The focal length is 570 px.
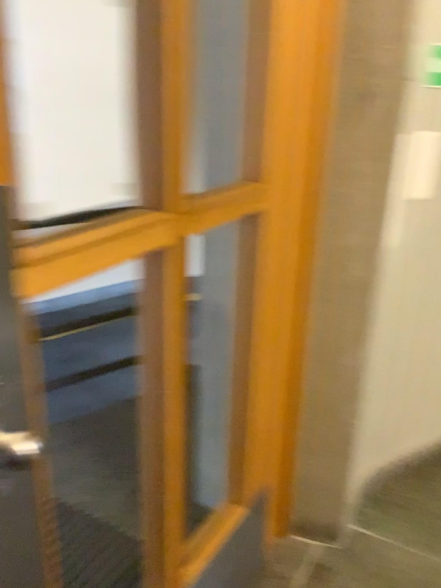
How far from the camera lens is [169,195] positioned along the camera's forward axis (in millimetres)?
990

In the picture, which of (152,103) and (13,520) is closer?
(13,520)

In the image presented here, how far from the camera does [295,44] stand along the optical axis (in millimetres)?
1301

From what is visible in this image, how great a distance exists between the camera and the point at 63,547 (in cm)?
182

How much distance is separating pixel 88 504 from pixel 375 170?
148cm

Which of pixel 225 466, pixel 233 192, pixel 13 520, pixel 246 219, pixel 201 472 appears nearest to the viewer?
pixel 13 520

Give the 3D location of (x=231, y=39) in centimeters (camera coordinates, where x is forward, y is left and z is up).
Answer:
(146, -3, 65)

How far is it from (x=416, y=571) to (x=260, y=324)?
40.2 inches

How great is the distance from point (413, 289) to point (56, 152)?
157 cm

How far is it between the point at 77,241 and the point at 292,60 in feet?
2.55

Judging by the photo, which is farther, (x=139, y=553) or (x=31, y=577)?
(x=139, y=553)

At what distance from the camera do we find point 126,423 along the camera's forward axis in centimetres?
255

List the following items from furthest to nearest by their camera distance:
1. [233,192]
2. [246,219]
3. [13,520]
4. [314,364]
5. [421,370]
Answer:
1. [421,370]
2. [314,364]
3. [246,219]
4. [233,192]
5. [13,520]

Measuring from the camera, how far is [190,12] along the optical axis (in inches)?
53.9

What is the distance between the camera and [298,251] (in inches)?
62.0

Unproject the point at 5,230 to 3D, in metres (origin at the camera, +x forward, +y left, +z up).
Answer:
(0.69, 0.26, 0.08)

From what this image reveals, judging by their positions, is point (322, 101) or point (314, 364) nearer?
point (322, 101)

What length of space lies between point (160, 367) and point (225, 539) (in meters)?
0.69

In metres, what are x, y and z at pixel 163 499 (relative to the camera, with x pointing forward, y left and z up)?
(1.20, 0.12, -0.43)

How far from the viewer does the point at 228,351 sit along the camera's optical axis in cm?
174

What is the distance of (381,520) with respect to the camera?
2.02 meters

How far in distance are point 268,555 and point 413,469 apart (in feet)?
2.58

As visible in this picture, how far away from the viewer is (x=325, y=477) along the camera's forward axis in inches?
72.2
